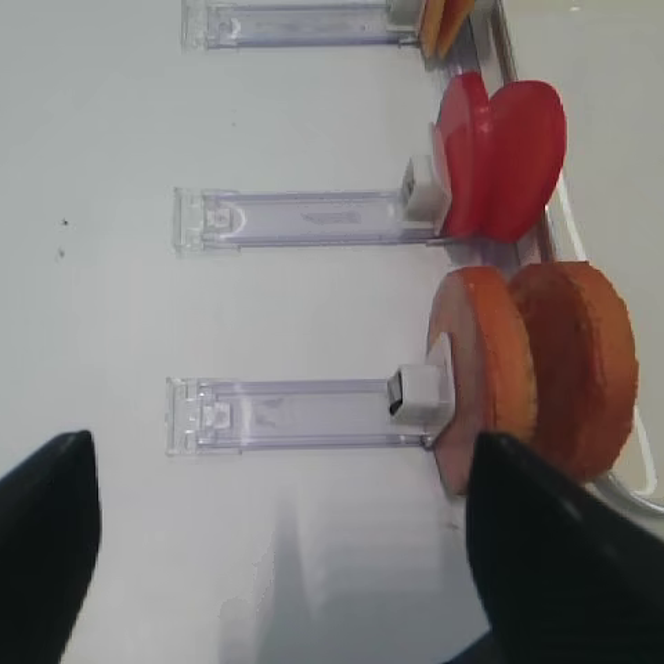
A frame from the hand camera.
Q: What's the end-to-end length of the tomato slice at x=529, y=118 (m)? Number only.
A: 0.07
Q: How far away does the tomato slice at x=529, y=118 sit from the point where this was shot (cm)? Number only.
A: 32
